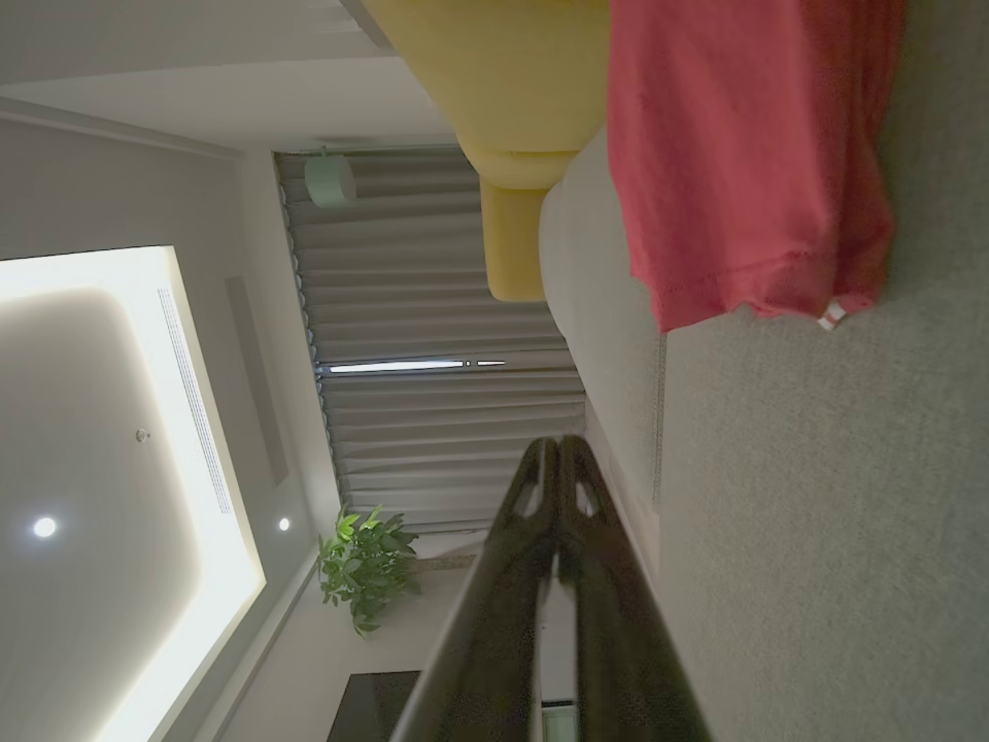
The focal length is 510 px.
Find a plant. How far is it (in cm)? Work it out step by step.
Pixel: (367, 554)
Endpoints: (323, 599), (405, 531)
Size in pixels = sqrt((405 - 323)**2 + (599 - 531)**2) = 107 px
Real size ~ 69.1 cm
Distance from the camera = focal length * real size / size in pixels = 510 * 69.1 / 107 = 329.4 cm
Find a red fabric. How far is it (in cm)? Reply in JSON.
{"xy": [746, 78], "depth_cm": 15.5}
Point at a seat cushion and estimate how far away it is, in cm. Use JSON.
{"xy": [622, 364], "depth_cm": 66.2}
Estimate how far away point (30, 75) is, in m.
1.459
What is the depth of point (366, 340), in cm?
371.0
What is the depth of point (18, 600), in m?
1.911
